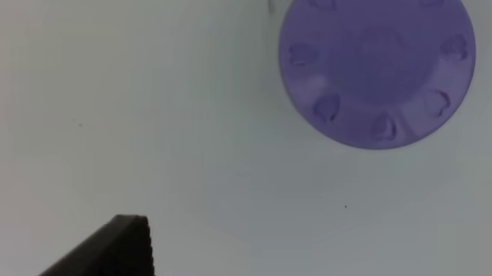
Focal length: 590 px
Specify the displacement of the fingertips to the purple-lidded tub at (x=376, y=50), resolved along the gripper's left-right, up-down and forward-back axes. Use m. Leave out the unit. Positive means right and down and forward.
0.019, -0.002, 0.108

